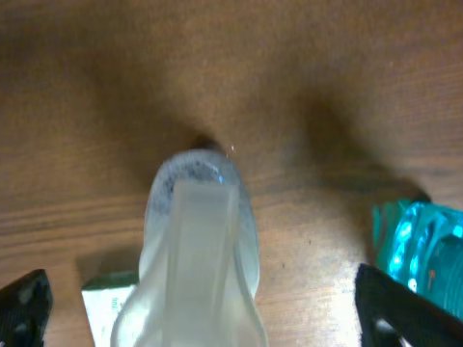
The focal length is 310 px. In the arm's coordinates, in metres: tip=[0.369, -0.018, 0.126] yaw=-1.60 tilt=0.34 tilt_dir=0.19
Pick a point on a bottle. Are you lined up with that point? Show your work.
Bottle: pixel (439, 252)
Spot straight below the gripper: (206, 201)
Error right in the image ≈ 0.136 m
Error up in the image ≈ -0.018 m
Image right, in the arm's axes = (cos(yaw), sin(yaw)) = (cos(-1.60), sin(-1.60)) = (-0.029, -1.000)
Image up, in the arm's axes = (-sin(yaw), cos(yaw)) = (1.000, -0.029)
Move = error right × image right + error up × image up = 0.136 × (-0.029, -1.000) + (-0.018) × (1.000, -0.029) = (-0.022, -0.135) m
Goal = tip + move = (0.369, -0.018) + (-0.022, -0.135) = (0.347, -0.153) m
Length of the move = √((-0.022)² + (-0.135)²) = 0.137 m
Lined up (within 0.02 m)? 0.137 ≥ 0.02, so no
